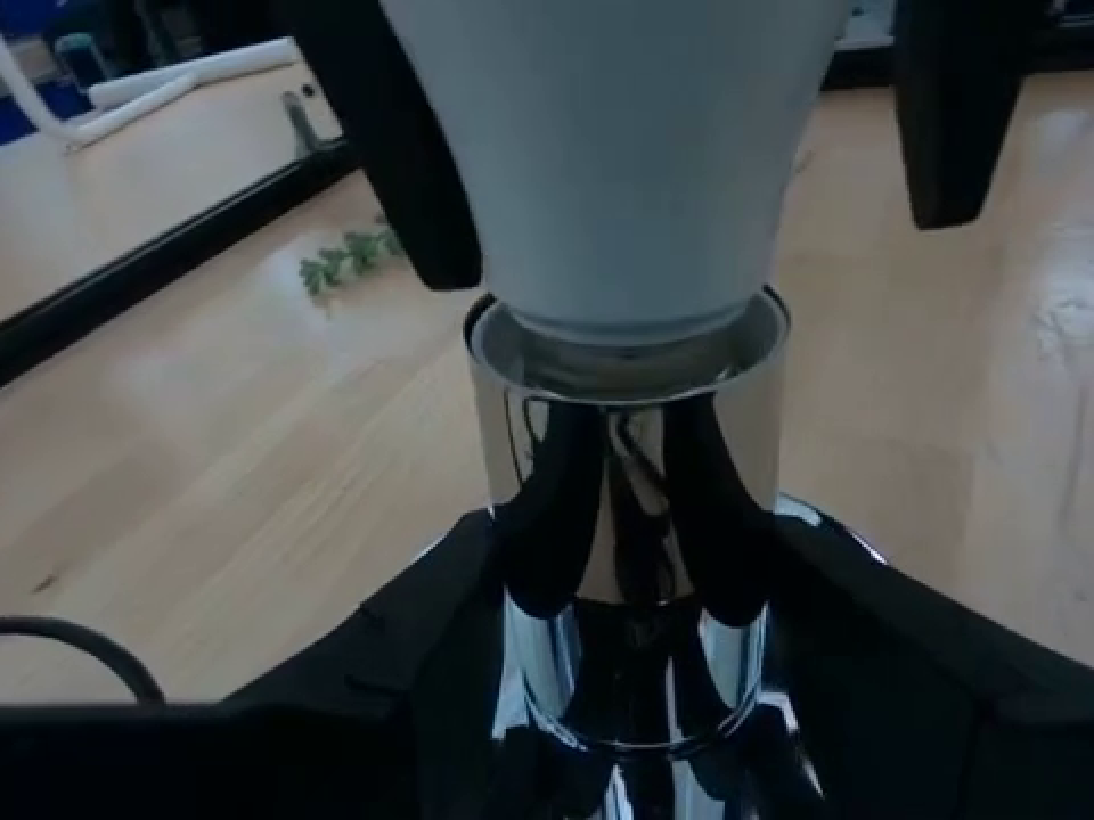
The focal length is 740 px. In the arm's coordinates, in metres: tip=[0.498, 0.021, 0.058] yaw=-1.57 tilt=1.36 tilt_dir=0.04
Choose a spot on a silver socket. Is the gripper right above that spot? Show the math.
Silver socket: pixel (625, 525)
Where the gripper would land: (665, 740)
Gap right in the picture ≈ 0.000 m
Gap up in the picture ≈ -0.021 m (measured in the arm's xy plane; from this camera angle, the point appears above the landing spot)
Picture right, in the arm's axes = (cos(yaw), sin(yaw)) = (cos(-1.57), sin(-1.57)) = (0.001, -1.000)
Picture up, in the arm's axes = (-sin(yaw), cos(yaw)) = (1.000, 0.001)
Move = gap right · picture right + gap up · picture up = 0.000 · (0.001, -1.000) + (-0.021) · (1.000, 0.001) = (-0.021, 0.000) m
Goal = tip + move = (0.498, 0.021) + (-0.021, 0.000) = (0.477, 0.021) m
Length of the move = √((-0.021)² + 0.000²) = 0.021 m
Lined up (within 0.02 m)? 0.021 ≥ 0.02, so no
